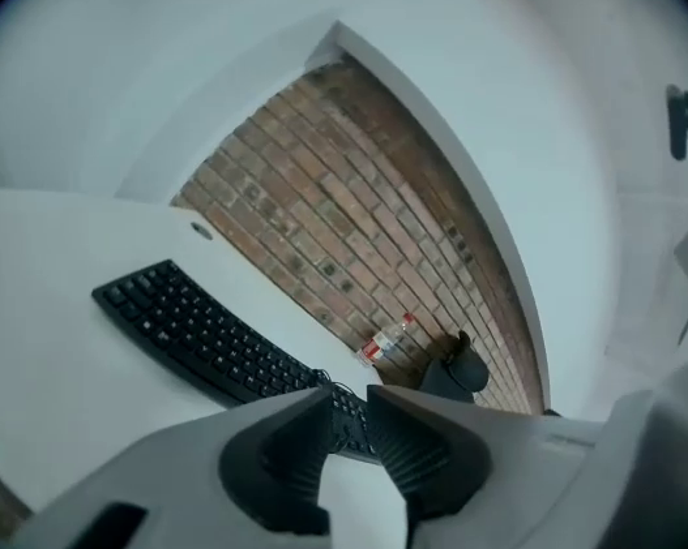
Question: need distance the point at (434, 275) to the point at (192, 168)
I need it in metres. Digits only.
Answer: 0.859

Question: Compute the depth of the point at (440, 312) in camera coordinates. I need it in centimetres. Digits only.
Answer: 71.6

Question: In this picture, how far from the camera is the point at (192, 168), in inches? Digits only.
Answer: 18.3

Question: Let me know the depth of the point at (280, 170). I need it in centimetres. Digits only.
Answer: 52.7

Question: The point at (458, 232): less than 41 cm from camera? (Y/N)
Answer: N.

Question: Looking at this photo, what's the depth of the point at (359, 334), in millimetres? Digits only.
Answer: 662

